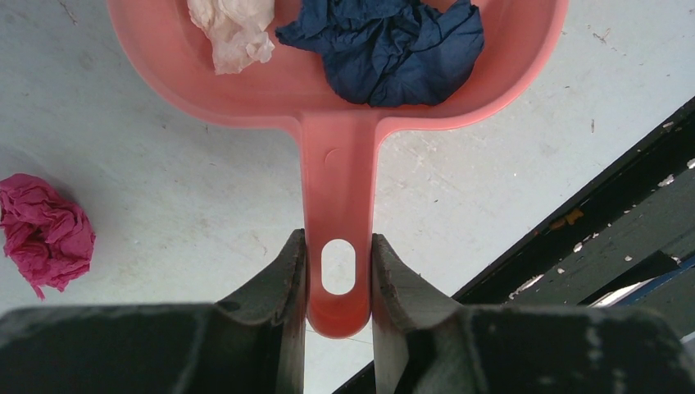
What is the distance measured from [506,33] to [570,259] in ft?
0.482

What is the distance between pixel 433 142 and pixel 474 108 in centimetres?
5.9

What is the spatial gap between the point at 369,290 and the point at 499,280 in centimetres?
12.6

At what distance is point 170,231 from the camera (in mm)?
194

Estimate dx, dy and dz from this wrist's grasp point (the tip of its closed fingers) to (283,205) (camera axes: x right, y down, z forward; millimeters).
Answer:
(-34, -14, 38)

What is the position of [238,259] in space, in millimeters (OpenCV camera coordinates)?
(-64, 36, 204)

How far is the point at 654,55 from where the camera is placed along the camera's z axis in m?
0.153

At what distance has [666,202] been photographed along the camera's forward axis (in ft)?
0.616

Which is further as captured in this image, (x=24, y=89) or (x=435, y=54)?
(x=24, y=89)

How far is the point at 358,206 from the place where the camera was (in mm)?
124

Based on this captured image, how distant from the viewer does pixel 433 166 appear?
17.8cm

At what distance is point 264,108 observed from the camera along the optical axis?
12.2cm

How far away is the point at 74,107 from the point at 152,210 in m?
0.059

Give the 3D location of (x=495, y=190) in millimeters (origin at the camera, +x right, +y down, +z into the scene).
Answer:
(77, -4, 185)

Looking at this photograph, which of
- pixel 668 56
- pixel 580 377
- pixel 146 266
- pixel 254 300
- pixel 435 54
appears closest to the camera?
pixel 580 377

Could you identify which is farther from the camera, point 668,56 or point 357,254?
point 668,56

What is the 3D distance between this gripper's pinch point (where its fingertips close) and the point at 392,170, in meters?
0.049

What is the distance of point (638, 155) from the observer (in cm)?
18.0

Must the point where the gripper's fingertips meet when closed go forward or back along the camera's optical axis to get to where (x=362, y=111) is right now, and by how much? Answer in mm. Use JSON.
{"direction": "back", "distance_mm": 31}

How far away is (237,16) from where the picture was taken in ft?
0.391

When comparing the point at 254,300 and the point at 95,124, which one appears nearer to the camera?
the point at 254,300

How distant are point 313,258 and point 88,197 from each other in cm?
13.8

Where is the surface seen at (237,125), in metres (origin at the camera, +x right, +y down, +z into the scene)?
(-0.036, -0.023, 0.113)

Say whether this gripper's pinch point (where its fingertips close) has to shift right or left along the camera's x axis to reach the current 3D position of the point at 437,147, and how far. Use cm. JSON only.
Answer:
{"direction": "right", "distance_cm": 4.5}

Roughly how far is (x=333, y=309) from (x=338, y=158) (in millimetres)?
56

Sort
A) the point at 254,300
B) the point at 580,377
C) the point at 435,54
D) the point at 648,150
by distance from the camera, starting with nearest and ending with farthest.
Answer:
the point at 580,377
the point at 254,300
the point at 435,54
the point at 648,150

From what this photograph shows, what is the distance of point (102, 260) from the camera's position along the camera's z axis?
20.3 centimetres
